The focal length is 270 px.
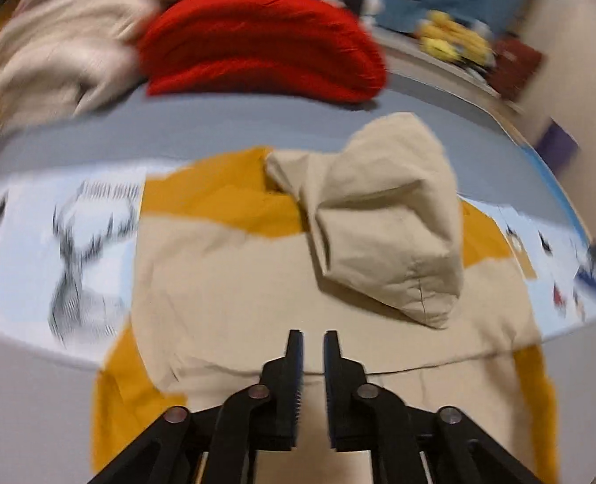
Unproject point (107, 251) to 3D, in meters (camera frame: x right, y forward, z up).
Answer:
(-0.247, 0.288, -0.005)

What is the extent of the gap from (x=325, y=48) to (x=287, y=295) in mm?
512

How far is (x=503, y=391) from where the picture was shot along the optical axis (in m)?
0.243

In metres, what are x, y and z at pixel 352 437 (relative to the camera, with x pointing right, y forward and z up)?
(0.015, 0.062, -0.056)

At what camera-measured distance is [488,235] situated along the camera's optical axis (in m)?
0.407

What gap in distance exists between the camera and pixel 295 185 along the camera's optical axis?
0.333m

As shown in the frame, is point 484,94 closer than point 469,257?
No

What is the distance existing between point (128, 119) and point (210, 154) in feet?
0.838

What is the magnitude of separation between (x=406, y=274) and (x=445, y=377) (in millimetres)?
137

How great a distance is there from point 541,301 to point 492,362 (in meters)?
0.239

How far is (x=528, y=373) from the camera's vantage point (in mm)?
259

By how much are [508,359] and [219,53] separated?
765 millimetres

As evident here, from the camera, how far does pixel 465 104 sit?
0.960 meters

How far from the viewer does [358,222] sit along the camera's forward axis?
0.885ft

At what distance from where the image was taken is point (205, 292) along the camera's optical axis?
0.253m

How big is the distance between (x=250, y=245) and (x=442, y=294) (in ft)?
0.735

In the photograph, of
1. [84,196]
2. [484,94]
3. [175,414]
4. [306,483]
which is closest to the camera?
[175,414]

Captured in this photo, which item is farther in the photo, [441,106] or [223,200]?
[441,106]

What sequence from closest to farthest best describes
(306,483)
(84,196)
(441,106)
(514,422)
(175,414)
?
(175,414) < (306,483) < (514,422) < (84,196) < (441,106)

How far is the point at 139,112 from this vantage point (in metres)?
0.480

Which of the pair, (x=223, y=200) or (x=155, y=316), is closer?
(x=155, y=316)

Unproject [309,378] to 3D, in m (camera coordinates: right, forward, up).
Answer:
(0.010, 0.233, -0.128)

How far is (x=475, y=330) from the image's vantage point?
296mm
